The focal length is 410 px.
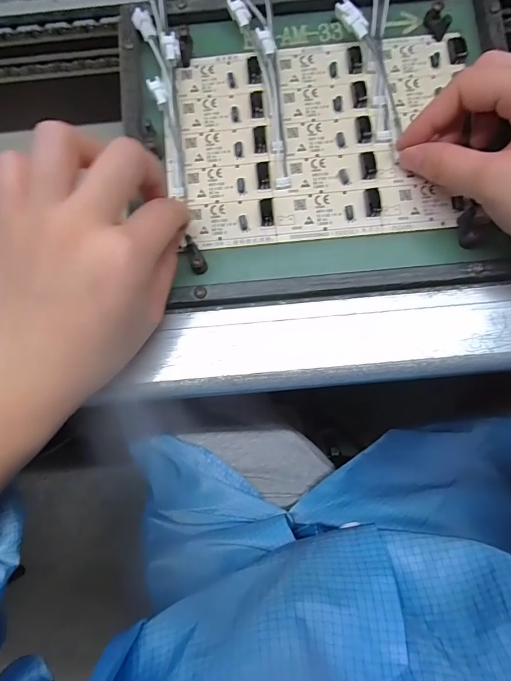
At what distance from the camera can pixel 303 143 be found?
255mm

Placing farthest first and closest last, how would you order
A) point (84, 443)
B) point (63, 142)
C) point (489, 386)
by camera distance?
point (84, 443), point (489, 386), point (63, 142)

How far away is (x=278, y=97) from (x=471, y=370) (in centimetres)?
20.1

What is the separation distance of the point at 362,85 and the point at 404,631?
331mm

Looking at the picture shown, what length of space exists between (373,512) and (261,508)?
11.0 centimetres

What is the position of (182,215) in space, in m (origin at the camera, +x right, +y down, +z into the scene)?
(-0.039, -0.067, 0.216)

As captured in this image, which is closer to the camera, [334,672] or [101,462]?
[334,672]

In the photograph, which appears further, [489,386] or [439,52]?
[489,386]

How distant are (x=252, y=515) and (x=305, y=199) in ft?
1.017

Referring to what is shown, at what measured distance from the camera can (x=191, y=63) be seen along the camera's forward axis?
26.5cm

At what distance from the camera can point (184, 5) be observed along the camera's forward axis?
10.24 inches

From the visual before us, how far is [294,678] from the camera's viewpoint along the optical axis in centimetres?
20.3

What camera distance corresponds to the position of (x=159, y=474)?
0.440m

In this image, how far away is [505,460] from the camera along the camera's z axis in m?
0.457

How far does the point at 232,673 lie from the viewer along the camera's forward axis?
0.674 ft

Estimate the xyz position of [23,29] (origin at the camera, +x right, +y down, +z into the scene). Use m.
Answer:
(-0.159, -0.213, 0.277)

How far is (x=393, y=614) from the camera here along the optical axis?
23.8cm

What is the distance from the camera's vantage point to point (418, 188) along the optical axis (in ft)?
0.820

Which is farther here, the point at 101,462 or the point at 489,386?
the point at 101,462

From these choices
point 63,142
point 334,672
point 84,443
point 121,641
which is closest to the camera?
point 63,142

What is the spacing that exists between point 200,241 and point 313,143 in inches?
3.72

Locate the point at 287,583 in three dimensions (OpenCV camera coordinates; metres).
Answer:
(0.020, 0.152, 0.253)

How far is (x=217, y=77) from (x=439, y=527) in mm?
422
